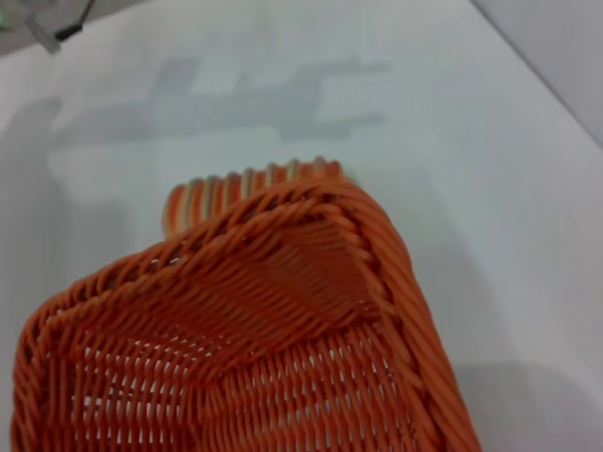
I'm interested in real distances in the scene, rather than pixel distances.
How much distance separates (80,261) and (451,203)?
0.291 meters

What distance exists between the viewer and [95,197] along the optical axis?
50.0 cm

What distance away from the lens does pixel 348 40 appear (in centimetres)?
54.8

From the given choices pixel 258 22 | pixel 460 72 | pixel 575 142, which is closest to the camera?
pixel 575 142

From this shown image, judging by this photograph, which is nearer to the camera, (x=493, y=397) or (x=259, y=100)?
(x=493, y=397)

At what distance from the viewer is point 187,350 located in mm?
330

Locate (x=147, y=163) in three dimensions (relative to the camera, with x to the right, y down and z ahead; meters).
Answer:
(-0.143, -0.057, 0.510)

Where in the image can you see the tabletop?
(452,141)

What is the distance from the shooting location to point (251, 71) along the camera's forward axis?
0.556m

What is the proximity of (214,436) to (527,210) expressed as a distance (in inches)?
9.75

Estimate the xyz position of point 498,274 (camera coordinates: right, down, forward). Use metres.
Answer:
(0.121, 0.030, 0.365)

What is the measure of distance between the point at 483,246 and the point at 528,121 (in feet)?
0.392

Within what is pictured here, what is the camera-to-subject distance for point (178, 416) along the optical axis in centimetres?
32.9

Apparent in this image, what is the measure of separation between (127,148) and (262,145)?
13.4 centimetres

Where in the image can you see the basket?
[284,321]

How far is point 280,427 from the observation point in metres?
0.315

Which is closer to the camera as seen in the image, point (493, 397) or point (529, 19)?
point (493, 397)

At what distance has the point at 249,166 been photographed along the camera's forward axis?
47.8 centimetres

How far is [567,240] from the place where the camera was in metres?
0.368
